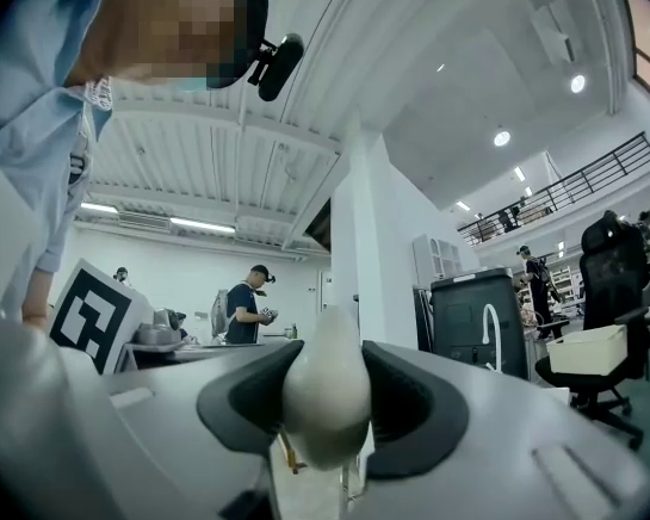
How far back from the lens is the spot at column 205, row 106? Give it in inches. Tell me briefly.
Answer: The distance between the lens and the spot at column 205, row 106 is 48.6 in.
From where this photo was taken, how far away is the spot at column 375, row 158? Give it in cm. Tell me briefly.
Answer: The range from the camera to the spot at column 375, row 158 is 118.1 cm.
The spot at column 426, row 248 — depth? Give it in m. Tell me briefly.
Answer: The spot at column 426, row 248 is at a depth of 2.300 m.
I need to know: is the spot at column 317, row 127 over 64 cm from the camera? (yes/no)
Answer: Yes
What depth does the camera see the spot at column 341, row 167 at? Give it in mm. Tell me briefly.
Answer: The estimated depth of the spot at column 341, row 167 from the camera is 1807 mm.
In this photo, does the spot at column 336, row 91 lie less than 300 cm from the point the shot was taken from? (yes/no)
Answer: Yes
